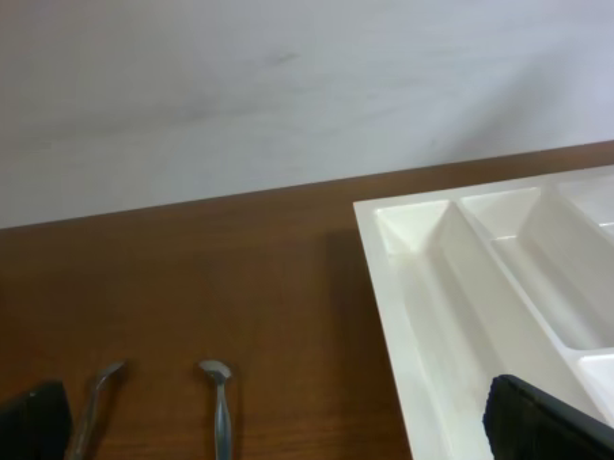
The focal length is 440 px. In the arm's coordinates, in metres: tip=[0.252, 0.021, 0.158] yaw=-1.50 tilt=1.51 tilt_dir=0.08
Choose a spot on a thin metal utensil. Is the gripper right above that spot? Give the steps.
Thin metal utensil: pixel (87, 418)
Where the gripper would land: below the image
Offset right in the image ~ -0.169 m
Offset up in the image ~ 0.145 m
Image right, in the arm's axes = (cos(yaw), sin(yaw)) = (cos(-1.50), sin(-1.50)) = (0.071, -0.997)
Image up, in the arm's axes = (-sin(yaw), cos(yaw)) = (0.997, 0.071)
Move = offset right * image right + offset up * image up = -0.169 * (0.071, -0.997) + 0.145 * (0.997, 0.071) = (0.133, 0.179) m
New position = tip + move = (0.252, 0.021) + (0.133, 0.179) = (0.385, 0.200) m
Distance to move = sqrt(0.133**2 + 0.179**2) = 0.223 m
Lined up (within 0.02 m)? 0.223 >= 0.02, so no
